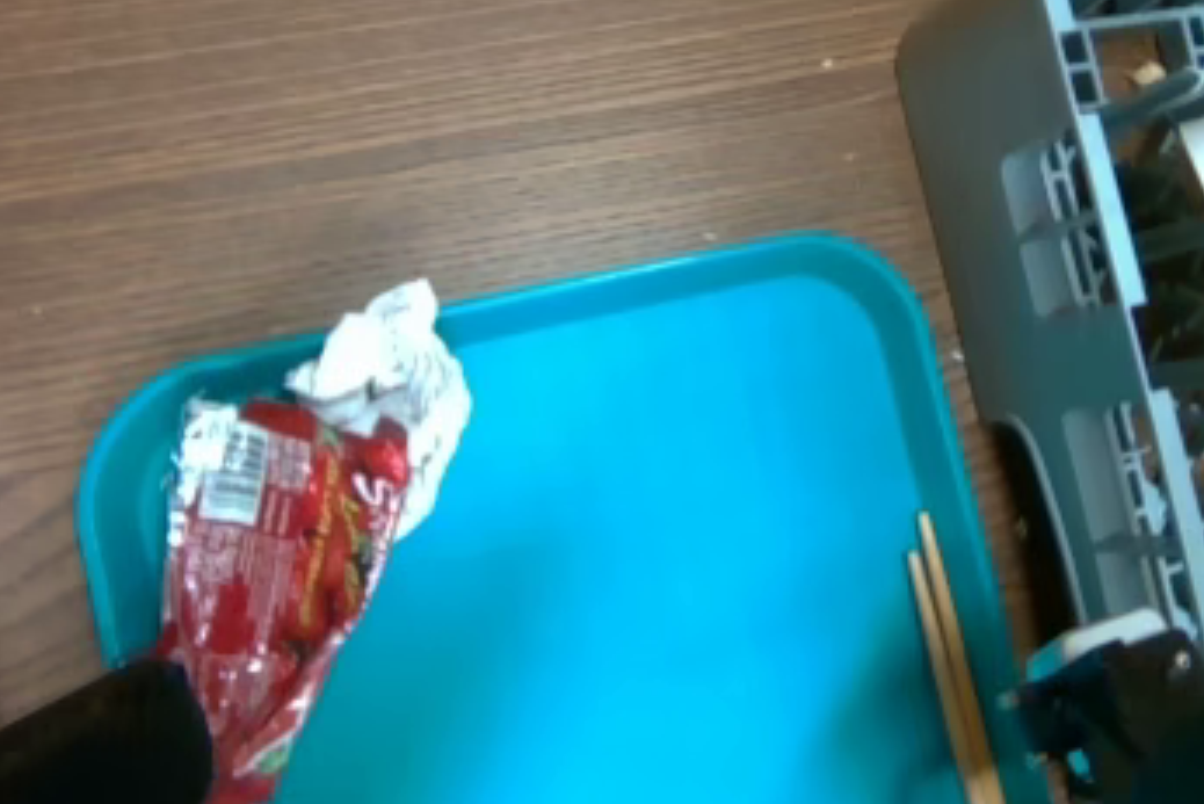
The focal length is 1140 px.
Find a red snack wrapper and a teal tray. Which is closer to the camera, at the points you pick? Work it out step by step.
Red snack wrapper: at (290, 492), depth ≈ 35.4 cm
Teal tray: at (621, 757), depth ≈ 40.4 cm
Compare the depths: 35.4 < 40.4
Closer to the camera: red snack wrapper
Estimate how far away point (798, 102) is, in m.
0.464
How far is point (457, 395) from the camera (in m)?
0.375
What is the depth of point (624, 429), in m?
0.421
